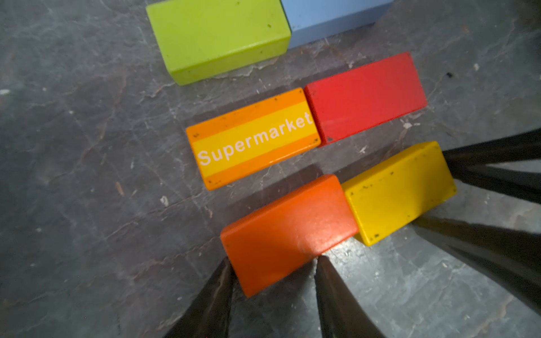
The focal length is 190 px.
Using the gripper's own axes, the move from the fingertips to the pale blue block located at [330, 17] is 0.029 m to the right, 0.107 m up and 0.054 m forward.
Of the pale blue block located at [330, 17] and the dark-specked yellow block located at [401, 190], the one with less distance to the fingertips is the dark-specked yellow block.
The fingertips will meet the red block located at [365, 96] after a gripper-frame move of 0.047 m to the right, 0.073 m up and 0.038 m forward.
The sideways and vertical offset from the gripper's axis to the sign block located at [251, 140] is 0.010 m to the left and 0.057 m up.
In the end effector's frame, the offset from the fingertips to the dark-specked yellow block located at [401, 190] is 0.066 m to the right, 0.033 m up and 0.018 m forward.
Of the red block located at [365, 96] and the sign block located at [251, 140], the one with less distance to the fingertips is the sign block.
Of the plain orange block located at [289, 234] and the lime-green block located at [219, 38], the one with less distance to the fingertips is the plain orange block.
